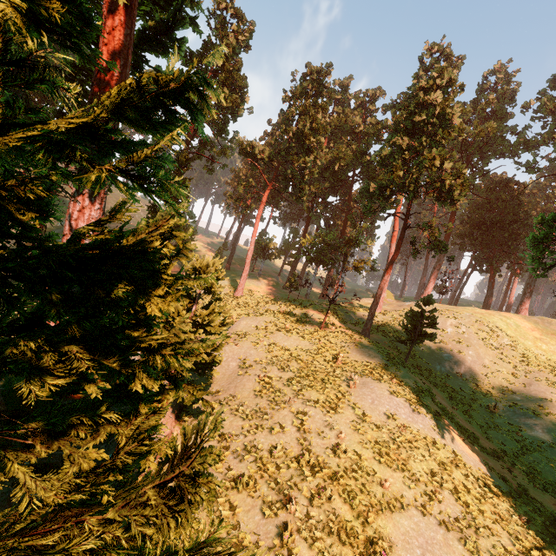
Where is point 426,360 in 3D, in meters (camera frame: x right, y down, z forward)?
(14.09, 7.85, 26.30)

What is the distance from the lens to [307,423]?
13430 millimetres

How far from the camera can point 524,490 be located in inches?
562

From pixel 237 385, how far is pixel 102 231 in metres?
13.9

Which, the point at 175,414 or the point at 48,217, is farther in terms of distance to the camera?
the point at 175,414

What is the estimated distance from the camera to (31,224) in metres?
4.56

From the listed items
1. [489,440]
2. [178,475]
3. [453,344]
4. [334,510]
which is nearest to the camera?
[178,475]

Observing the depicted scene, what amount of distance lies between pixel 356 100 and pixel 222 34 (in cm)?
2342

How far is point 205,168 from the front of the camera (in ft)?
128

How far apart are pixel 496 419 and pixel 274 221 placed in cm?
5358

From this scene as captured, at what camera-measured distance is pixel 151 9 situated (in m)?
21.8

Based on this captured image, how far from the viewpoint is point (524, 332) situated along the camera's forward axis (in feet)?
103

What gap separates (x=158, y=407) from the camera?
425cm

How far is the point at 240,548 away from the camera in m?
8.88

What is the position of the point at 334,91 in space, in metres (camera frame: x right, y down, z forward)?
(9.40, -31.25, 46.62)

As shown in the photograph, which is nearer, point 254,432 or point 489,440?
point 254,432

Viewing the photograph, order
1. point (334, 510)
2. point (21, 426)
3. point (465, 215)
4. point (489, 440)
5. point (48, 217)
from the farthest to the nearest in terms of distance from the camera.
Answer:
point (465, 215) > point (489, 440) > point (334, 510) > point (48, 217) > point (21, 426)

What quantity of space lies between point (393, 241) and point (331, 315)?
13261mm

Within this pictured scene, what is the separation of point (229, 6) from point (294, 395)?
140 feet

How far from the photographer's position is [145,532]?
3.29m

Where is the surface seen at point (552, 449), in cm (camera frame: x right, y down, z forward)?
(1793, 1119, 1812)

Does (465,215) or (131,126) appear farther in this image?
(465,215)

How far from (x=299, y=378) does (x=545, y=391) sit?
71.9 ft
